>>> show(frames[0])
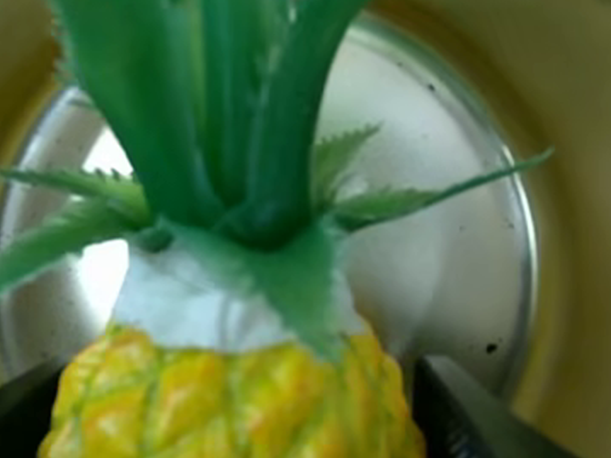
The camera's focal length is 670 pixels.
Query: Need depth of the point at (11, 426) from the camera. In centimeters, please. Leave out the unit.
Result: 9.3
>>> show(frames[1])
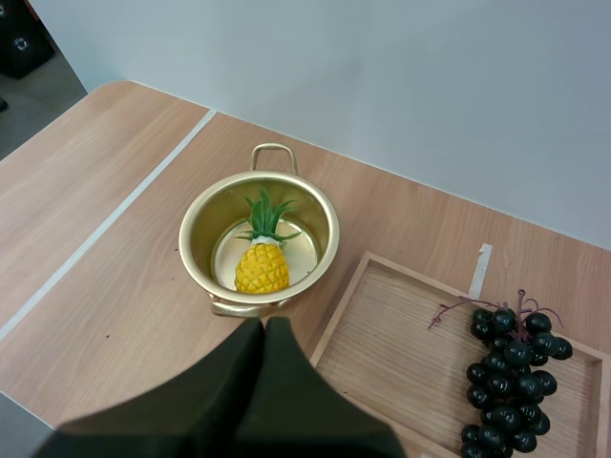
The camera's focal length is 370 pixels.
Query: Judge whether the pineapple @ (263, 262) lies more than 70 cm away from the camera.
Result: no
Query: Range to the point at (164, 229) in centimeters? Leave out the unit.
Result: 47.5
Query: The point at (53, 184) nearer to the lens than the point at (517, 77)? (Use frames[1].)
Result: no
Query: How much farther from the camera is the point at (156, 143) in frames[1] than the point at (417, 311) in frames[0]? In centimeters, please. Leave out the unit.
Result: 41.7
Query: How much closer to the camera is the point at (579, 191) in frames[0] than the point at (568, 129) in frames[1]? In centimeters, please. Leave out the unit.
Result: 24.1
